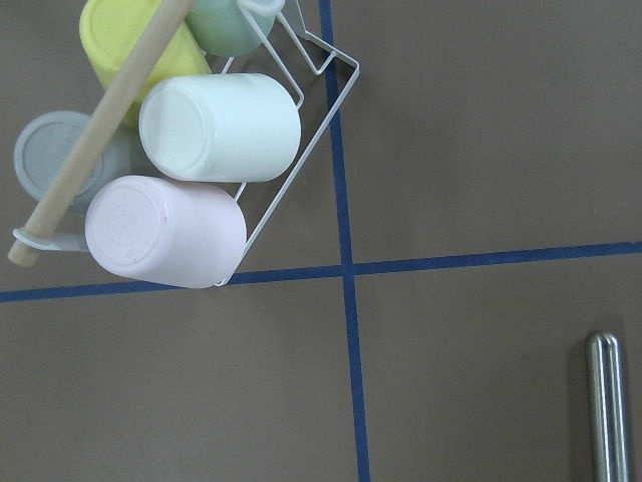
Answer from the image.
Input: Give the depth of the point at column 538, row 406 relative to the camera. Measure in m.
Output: That's 0.385 metres.
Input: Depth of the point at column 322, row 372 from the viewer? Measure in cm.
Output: The camera is 40.4 centimetres from the point at column 322, row 372.
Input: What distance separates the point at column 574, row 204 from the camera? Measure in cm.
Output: Approximately 38.5 centimetres.
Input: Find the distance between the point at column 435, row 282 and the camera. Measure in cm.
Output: Its depth is about 39.6 centimetres.
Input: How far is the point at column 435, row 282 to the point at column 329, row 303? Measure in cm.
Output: Estimated: 9.2 centimetres.
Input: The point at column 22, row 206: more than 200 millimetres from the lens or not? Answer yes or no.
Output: Yes.
